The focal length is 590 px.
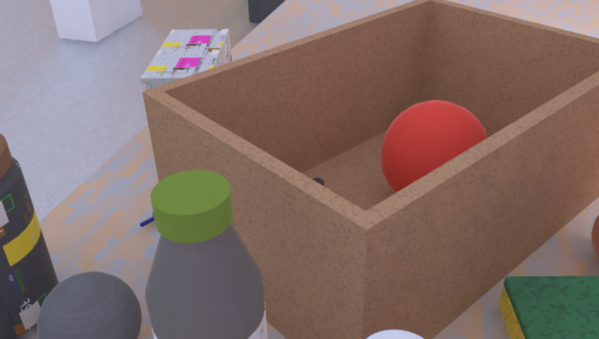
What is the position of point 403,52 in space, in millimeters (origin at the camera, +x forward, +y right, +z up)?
(544, 96, 108)

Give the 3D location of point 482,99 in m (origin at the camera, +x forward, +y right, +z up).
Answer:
(0.537, 0.168, 0.064)

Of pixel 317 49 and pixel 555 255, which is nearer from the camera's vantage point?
pixel 555 255

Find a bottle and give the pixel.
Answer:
(202, 264)

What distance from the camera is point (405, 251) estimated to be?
0.952 ft

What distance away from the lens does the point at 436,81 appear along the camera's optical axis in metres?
0.570

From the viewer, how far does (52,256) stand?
16.99 inches

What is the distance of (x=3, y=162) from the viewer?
0.326 meters

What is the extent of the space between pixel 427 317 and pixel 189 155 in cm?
17.4

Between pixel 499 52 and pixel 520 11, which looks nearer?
pixel 499 52

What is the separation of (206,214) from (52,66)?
2404mm

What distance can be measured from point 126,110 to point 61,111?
22.9 centimetres

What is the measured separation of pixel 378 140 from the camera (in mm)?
559

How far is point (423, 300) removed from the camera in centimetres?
32.8

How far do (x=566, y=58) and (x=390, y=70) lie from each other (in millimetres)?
149

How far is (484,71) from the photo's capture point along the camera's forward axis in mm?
524

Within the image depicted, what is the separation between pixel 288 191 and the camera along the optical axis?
0.295 m

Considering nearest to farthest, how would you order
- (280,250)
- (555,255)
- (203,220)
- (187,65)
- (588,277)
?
(203,220) → (280,250) → (588,277) → (555,255) → (187,65)
